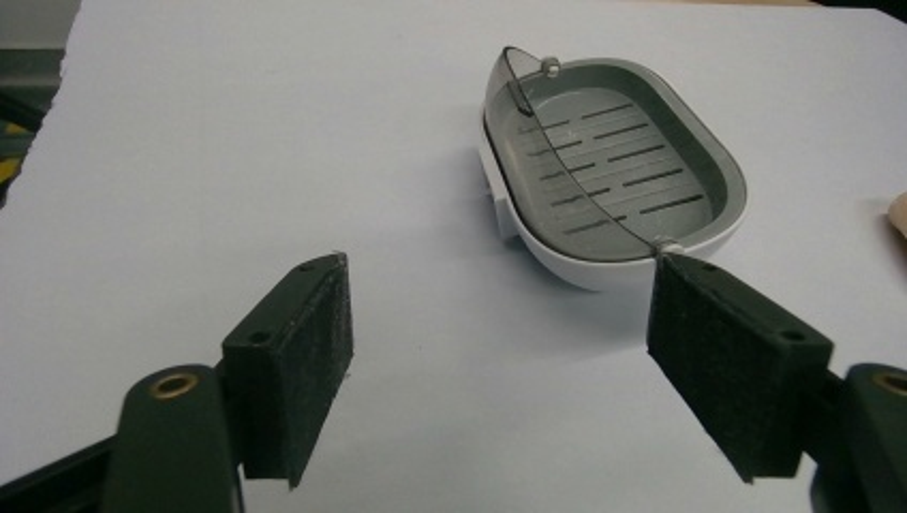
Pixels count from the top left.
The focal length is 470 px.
Query: What's the minimum gripper opening that fits around the dish near (615, 176)?
Result: about 103mm
